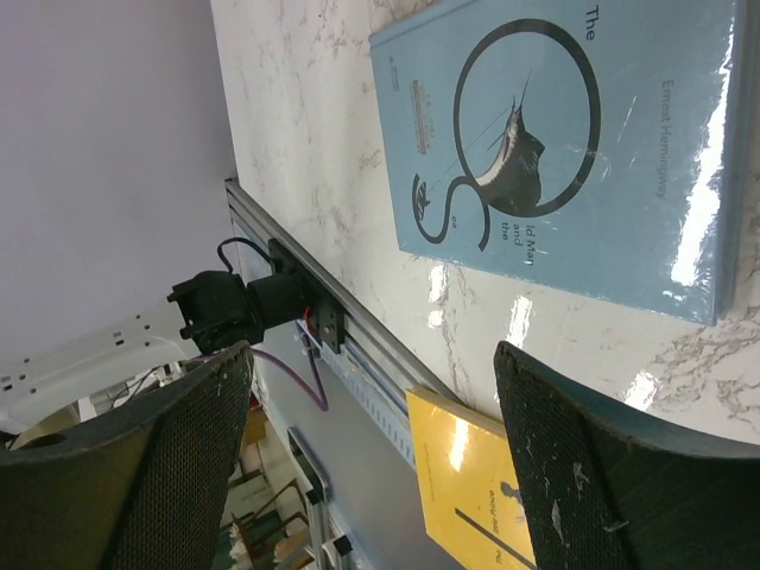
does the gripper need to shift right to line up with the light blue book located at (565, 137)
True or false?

True.

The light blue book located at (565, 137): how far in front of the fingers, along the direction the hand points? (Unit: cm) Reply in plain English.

Along the tool axis, the light blue book located at (565, 137) sits beyond the tool tip by 9.9 centimeters.

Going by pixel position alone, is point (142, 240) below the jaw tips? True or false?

False.

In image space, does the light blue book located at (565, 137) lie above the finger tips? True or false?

True.

